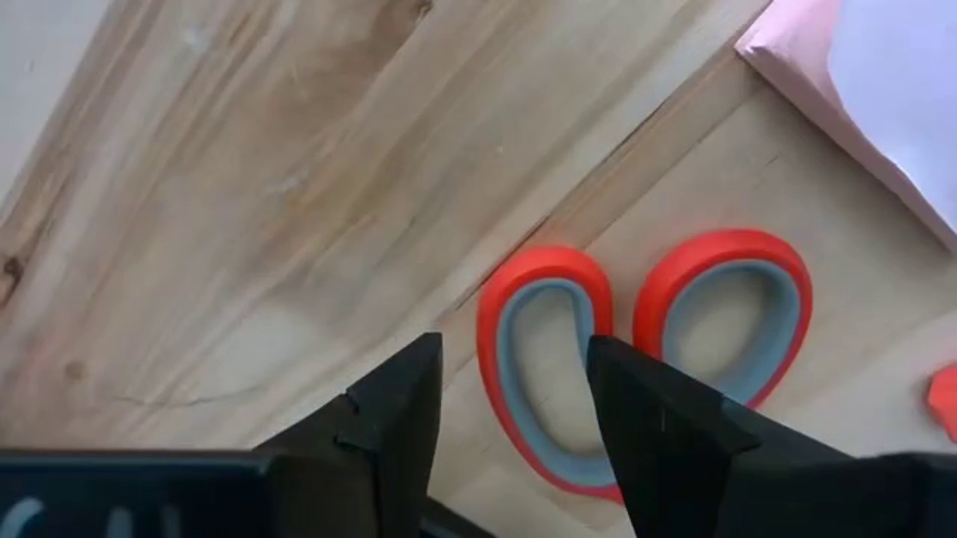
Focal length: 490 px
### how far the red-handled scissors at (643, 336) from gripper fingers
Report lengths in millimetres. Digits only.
26

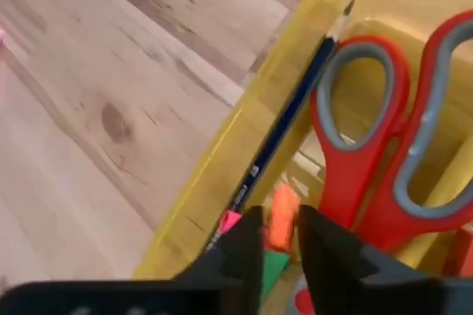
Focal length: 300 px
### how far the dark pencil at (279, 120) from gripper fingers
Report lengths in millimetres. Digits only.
51

